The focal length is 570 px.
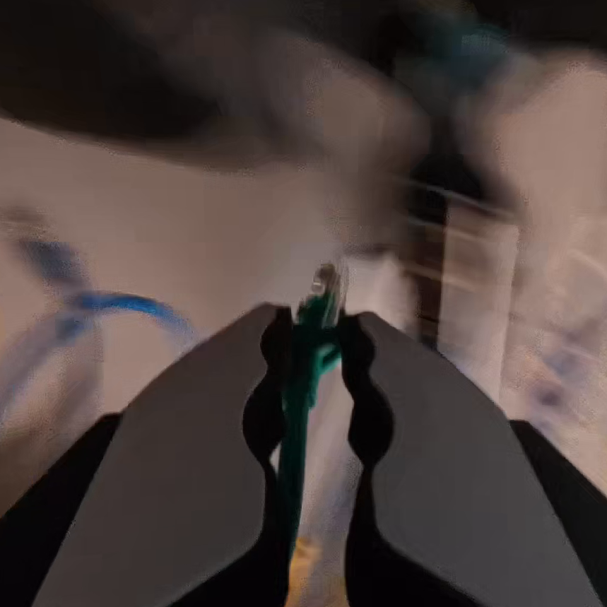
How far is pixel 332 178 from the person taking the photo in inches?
6.30

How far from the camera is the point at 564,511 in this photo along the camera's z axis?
0.243 feet

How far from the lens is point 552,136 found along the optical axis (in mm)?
120

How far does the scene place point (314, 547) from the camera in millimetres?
457

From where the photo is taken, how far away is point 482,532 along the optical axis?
72 millimetres

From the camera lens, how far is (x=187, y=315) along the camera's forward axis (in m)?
0.393

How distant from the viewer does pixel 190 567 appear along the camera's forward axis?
2.69 inches

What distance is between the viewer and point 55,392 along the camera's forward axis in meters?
0.333
